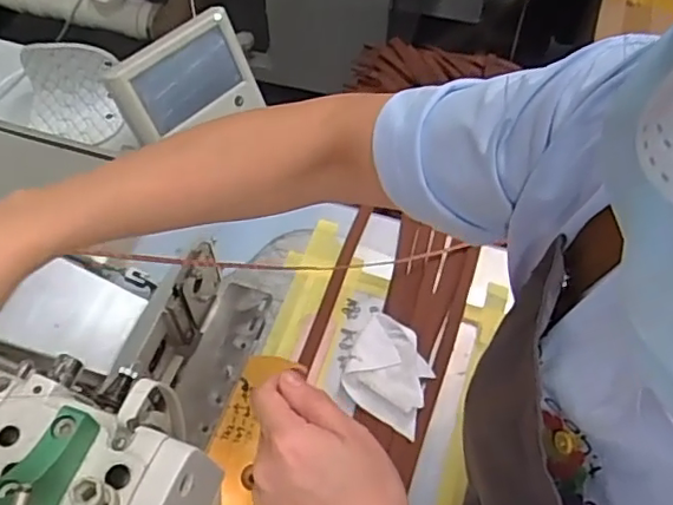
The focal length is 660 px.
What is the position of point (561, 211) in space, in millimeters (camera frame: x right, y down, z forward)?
(116, -21, 342)

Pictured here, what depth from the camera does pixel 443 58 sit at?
1.371m

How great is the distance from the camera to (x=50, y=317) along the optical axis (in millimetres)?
602

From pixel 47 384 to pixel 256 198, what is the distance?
176 millimetres

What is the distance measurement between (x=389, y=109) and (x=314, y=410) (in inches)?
7.38

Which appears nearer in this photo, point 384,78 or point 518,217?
point 518,217

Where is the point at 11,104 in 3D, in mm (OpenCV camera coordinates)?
(-528, -241, 1071)

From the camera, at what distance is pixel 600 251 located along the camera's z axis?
1.039 feet

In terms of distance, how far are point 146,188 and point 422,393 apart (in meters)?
0.371

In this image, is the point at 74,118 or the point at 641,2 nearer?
the point at 74,118

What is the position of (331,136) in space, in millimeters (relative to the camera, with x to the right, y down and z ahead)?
(-4, -77, 435)

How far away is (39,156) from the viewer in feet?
2.825

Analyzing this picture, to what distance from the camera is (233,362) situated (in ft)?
2.140

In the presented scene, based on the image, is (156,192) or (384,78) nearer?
(156,192)

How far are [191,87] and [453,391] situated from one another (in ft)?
1.813

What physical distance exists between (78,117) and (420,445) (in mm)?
767

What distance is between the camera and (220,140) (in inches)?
16.44

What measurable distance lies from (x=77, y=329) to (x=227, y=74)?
1.578 ft

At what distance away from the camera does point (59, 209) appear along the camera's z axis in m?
0.391

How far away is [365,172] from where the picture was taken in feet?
1.501

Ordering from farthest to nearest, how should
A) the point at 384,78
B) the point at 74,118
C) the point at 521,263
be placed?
the point at 384,78 → the point at 74,118 → the point at 521,263

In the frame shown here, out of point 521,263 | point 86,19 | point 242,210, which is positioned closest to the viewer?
point 521,263

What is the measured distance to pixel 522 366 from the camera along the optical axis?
34.8 centimetres
